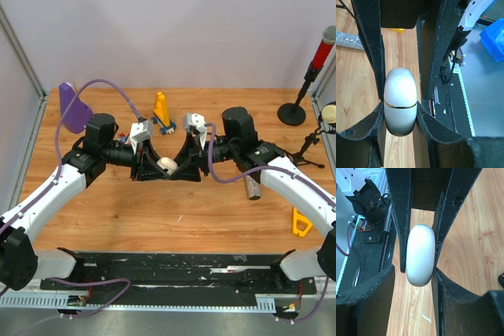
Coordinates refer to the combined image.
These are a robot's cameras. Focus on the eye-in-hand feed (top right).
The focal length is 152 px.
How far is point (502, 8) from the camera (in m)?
2.70
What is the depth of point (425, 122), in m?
0.09
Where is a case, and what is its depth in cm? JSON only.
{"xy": [400, 101], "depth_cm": 9.8}
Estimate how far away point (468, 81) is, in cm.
54.9
